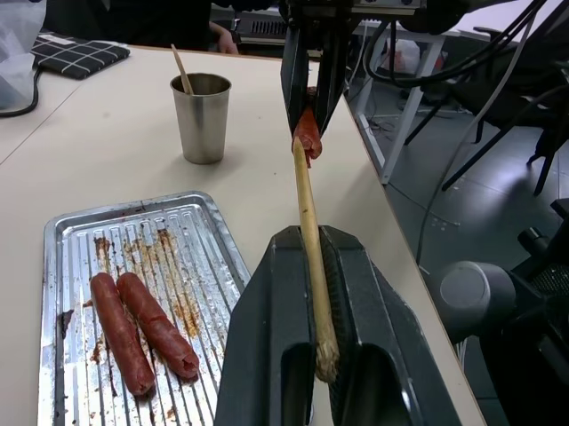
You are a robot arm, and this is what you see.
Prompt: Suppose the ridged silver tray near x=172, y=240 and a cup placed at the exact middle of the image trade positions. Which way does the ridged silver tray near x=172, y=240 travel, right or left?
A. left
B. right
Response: B. right

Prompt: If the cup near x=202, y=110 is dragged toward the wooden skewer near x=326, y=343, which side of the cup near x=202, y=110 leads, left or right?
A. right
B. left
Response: A. right

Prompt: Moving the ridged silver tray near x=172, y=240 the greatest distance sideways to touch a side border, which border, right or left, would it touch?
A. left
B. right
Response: B. right

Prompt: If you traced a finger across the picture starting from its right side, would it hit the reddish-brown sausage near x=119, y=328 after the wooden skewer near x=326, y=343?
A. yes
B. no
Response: A. yes

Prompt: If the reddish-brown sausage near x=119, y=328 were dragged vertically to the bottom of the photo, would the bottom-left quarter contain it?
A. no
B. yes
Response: B. yes

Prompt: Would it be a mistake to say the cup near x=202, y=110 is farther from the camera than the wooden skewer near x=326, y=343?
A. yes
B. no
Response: B. no

